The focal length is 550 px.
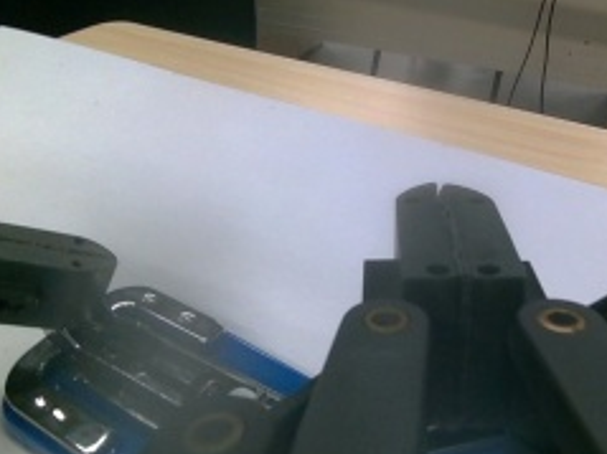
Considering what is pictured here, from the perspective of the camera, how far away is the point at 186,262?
0.238 meters

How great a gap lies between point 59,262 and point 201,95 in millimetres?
215

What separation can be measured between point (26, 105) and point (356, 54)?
1230 millimetres

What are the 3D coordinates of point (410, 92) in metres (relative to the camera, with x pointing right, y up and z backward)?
(0.078, 0.098, -0.390)

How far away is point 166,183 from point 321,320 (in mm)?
121

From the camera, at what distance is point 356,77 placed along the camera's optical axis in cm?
41.7

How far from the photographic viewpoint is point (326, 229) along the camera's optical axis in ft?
0.809

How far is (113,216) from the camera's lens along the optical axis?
268 mm

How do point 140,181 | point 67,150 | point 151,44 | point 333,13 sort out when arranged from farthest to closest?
point 333,13, point 151,44, point 67,150, point 140,181

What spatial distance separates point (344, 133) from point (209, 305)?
0.442 feet

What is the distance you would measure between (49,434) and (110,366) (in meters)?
0.023

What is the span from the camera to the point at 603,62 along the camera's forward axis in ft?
3.901

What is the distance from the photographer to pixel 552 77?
127.0cm

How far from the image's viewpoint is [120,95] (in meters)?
0.366

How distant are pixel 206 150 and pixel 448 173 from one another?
5.09 inches

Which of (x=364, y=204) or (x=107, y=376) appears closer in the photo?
(x=107, y=376)

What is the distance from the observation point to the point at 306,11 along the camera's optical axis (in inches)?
58.50

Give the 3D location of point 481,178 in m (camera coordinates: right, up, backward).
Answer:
(0.088, 0.024, -0.265)

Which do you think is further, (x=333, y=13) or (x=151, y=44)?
(x=333, y=13)

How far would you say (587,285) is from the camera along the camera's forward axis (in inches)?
8.03

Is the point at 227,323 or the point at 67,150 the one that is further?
the point at 67,150

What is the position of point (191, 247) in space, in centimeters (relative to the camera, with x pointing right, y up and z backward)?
(-4.6, -0.8, -24.6)

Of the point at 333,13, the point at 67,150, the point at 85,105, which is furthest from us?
the point at 333,13
